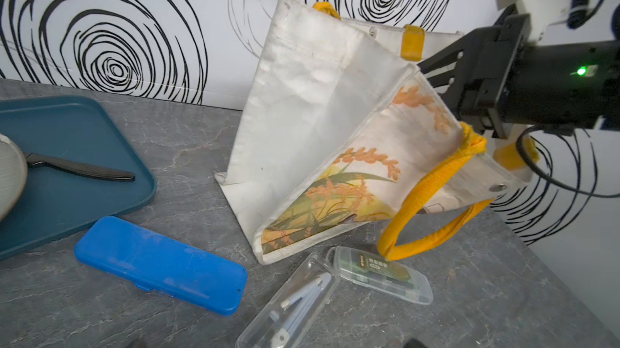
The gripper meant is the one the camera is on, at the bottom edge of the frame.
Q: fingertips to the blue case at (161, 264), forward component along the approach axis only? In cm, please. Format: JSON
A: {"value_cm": 13.4}
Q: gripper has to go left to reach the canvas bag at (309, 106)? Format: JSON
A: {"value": false}
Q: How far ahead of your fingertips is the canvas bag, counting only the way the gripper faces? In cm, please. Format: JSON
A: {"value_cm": 20.9}
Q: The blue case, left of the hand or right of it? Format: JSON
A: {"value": "left"}
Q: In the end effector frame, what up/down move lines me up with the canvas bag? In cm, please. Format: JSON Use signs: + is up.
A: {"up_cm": 4.9}
